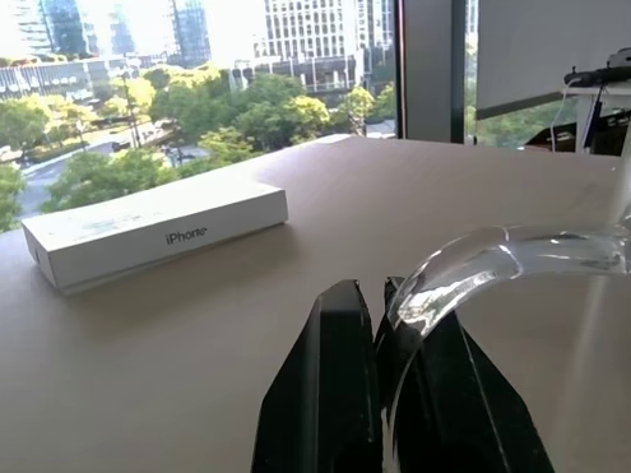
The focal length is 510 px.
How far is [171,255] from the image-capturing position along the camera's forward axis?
33.9cm

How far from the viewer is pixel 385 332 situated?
0.080m

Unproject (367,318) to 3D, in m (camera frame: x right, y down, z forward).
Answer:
(0.008, 0.012, 0.077)

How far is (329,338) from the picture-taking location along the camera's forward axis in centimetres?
7.2

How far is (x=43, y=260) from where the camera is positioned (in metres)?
0.319

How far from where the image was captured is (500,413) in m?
0.064

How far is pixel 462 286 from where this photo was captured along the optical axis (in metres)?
0.082

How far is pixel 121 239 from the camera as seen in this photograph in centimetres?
32.2

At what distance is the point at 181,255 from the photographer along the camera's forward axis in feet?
1.118

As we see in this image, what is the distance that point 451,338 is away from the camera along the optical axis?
0.241ft
